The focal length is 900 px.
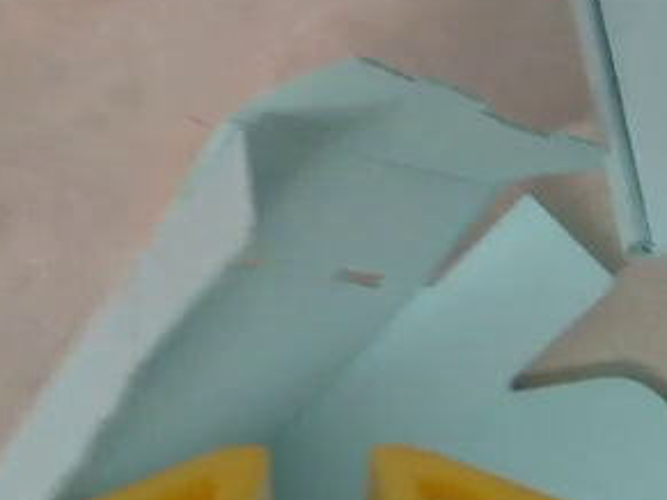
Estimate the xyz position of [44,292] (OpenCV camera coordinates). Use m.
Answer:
(-0.162, 0.023, 0.503)

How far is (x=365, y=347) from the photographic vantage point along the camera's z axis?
326 mm

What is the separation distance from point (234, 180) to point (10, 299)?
0.388m

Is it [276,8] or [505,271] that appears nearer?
[505,271]

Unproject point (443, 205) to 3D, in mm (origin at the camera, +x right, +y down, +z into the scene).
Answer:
(31, -13, 255)

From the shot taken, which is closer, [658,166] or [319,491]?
[658,166]

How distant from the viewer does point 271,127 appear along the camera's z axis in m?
0.192

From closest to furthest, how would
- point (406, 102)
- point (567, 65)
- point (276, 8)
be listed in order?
point (406, 102) < point (567, 65) < point (276, 8)

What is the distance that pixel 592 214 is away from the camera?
0.885ft

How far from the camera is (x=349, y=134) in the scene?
0.661 ft

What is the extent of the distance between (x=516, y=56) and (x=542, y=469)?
0.128m

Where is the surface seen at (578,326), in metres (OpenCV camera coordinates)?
(0.072, 0.022, 0.272)

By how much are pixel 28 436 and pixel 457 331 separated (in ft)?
0.449

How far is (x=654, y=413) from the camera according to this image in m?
0.254

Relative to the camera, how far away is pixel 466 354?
29.9 centimetres

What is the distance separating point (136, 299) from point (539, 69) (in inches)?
5.88

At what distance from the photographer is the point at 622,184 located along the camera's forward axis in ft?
0.710

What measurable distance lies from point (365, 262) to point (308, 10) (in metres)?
0.143

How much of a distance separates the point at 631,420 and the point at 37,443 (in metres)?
0.162

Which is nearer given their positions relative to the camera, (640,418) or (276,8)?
(640,418)

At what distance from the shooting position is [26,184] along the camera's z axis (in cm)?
52.8

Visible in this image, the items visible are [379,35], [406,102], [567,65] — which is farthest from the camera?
[379,35]

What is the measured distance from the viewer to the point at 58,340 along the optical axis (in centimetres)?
48.8
